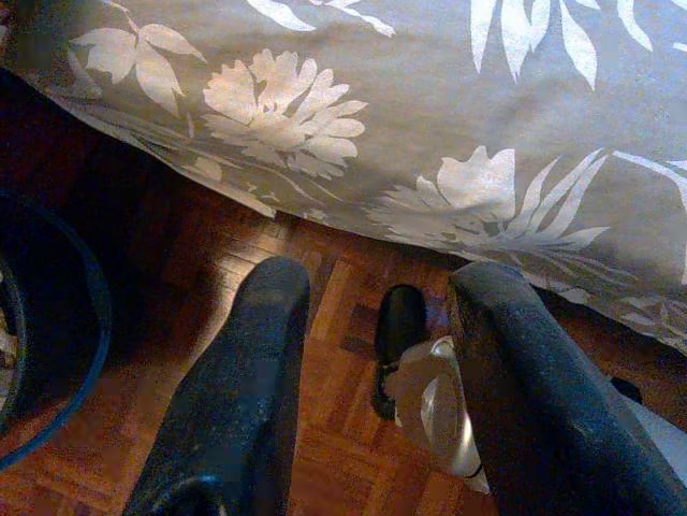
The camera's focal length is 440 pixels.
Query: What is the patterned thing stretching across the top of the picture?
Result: It is a fabric covering with a floral print, like a bedspread.
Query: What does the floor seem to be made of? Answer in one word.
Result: Wood
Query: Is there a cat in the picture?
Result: No, there is no cat in view.
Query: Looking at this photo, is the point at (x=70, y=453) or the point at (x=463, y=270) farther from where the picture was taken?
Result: The point at (x=70, y=453)
